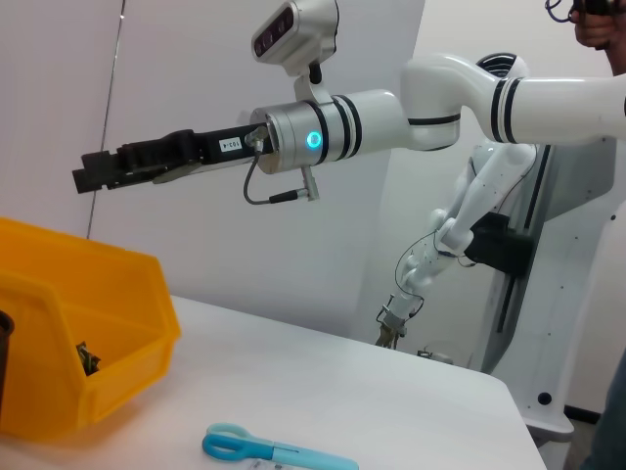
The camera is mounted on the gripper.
Say the depth of the point at [399, 248]. (Unit: m) Round it.
2.3 m
How far into the scene is the point at [108, 330], counting from the camera in m? Round it.
0.5 m
Find the distance between the point at [60, 64] and the camera. (Unit: m) Round it.
0.7 m
At what distance from the camera does the point at [385, 246] appear in m? Round it.
2.3 m
depth from camera for the point at [406, 193]
(Unit: m) Round it.
2.3 m
From where this photo was taken, how far away is the point at [450, 341] in m? Round it.
2.4 m
I'd like the distance from the camera to the point at [195, 292]. (Unit: m) Round it.
0.9 m
